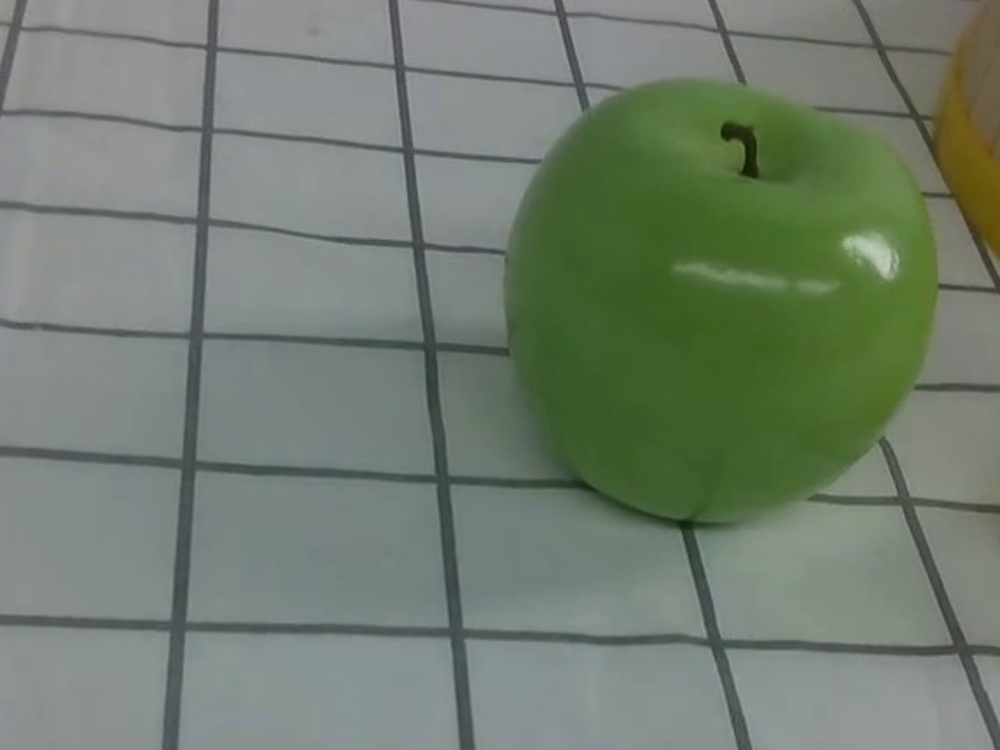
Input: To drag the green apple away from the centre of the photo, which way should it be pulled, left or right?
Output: right
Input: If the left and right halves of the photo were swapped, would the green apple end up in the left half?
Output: yes
